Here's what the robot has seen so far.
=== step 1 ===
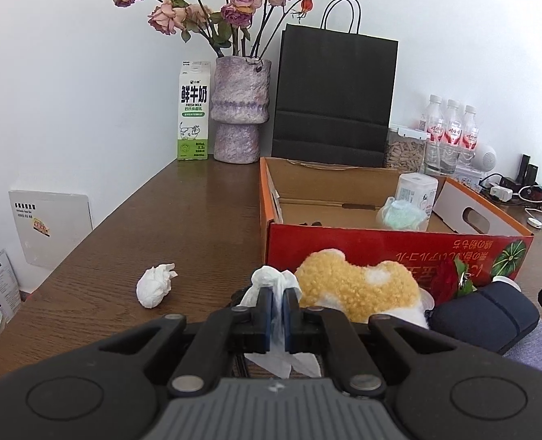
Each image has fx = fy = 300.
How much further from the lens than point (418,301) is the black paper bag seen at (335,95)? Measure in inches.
roughly 16.0 inches

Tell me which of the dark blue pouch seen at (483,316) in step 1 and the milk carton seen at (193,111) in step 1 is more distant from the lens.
the milk carton

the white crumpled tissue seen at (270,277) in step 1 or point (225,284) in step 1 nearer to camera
the white crumpled tissue seen at (270,277) in step 1

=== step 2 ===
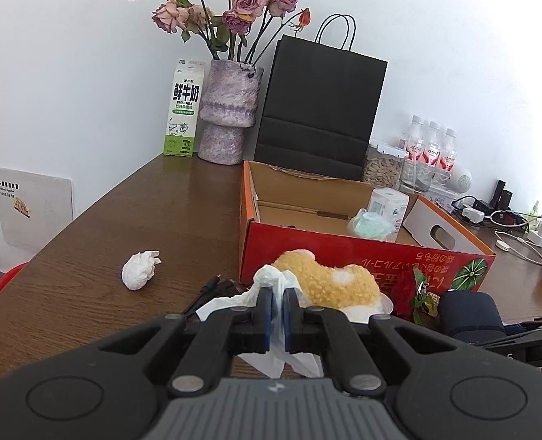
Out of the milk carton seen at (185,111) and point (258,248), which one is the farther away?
the milk carton seen at (185,111)

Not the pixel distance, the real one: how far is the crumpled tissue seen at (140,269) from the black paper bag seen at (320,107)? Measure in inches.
roughly 21.1 inches

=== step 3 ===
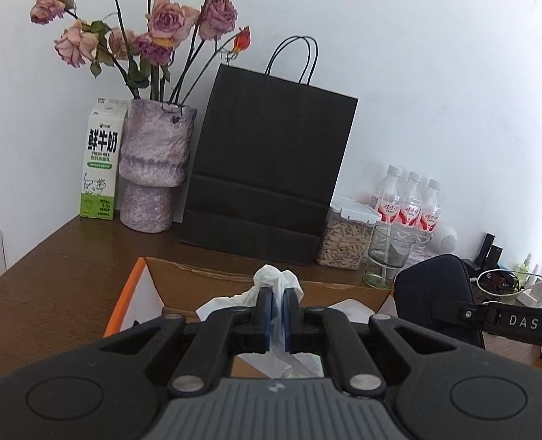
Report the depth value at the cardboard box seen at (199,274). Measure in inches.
roughly 12.9 inches

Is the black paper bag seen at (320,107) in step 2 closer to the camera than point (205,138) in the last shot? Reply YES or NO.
NO

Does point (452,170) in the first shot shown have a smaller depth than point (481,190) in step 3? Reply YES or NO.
YES

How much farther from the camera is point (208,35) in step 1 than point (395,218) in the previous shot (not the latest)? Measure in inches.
5.2 inches

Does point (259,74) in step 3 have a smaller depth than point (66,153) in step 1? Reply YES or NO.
YES

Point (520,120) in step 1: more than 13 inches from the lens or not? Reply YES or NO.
YES

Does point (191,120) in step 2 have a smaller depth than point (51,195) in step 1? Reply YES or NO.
YES

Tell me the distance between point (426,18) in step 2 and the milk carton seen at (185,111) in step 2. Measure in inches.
roughly 27.7 inches

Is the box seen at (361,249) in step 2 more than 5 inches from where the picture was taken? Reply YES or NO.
YES

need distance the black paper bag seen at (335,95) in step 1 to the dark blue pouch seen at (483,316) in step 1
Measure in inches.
roughly 21.0 inches

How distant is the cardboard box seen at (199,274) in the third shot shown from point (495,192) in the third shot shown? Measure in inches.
roughly 32.2 inches

